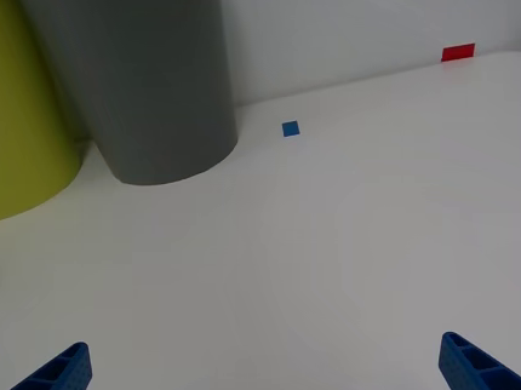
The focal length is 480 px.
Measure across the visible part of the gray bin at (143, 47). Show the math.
True size ≈ 17.5 cm
Edge pixels: (59, 78), (224, 44)
Size in pixels = √((224 - 59)² + (78 - 44)²) = 168 px
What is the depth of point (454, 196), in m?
0.394
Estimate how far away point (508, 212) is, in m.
0.363
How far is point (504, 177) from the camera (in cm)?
39.8
